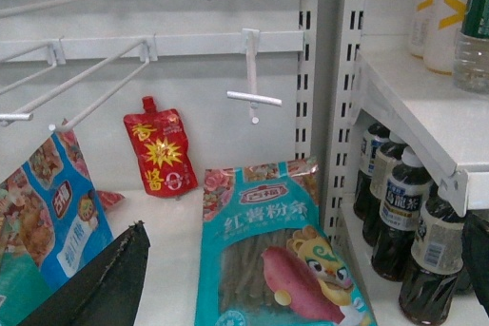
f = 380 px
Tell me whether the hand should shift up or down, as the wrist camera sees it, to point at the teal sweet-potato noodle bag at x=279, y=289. down
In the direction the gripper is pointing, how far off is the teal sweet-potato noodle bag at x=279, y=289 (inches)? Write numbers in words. nine inches
